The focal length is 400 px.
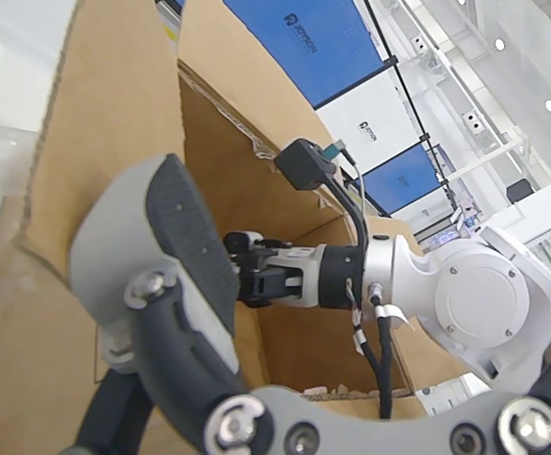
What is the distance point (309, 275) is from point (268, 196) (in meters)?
0.153

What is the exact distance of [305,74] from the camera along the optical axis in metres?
2.977

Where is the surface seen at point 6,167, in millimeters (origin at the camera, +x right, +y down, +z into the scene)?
(-205, -47, 352)

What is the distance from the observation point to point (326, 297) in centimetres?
33.7

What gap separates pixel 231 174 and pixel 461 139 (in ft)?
26.328

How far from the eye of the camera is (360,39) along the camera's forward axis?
2718mm

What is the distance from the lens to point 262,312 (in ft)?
1.744

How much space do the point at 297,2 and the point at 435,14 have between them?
6.794 metres

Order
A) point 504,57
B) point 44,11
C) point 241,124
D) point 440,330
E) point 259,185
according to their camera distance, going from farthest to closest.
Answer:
point 504,57
point 44,11
point 259,185
point 241,124
point 440,330

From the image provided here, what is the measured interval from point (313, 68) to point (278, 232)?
2.711 meters

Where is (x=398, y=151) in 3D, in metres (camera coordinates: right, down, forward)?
(1.307, -0.811, 4.108)

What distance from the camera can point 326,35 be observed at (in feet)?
8.728

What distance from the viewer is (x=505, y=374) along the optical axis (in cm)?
28.2

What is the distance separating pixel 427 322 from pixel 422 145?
4088 millimetres

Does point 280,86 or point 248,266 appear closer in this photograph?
point 248,266

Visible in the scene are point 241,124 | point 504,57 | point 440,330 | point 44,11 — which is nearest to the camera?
point 440,330

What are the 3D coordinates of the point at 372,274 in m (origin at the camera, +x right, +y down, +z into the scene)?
(0.077, 0.039, 0.320)

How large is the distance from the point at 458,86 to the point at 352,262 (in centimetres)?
852.4

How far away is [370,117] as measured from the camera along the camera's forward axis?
354.2 cm

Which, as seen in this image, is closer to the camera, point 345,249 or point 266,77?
point 345,249

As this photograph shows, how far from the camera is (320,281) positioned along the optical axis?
0.335 meters

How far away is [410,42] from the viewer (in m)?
7.611
